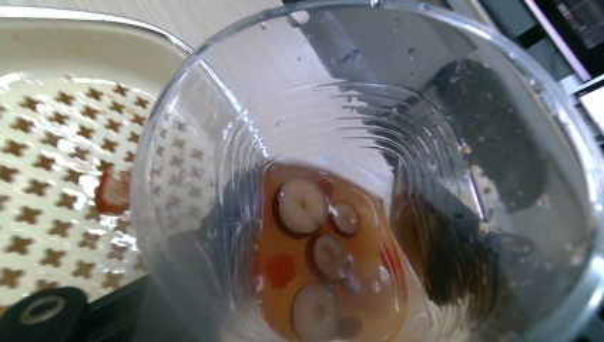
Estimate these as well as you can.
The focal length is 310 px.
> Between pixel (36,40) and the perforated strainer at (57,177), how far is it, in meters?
They're about 0.063 m apart.
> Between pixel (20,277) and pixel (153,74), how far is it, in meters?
They're about 0.110 m apart.
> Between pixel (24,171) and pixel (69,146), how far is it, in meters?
They're about 0.020 m apart.
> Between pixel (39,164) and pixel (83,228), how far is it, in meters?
They're about 0.033 m apart.
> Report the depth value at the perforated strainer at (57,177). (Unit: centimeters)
I'd say 13.2 cm.
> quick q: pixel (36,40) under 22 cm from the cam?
Yes
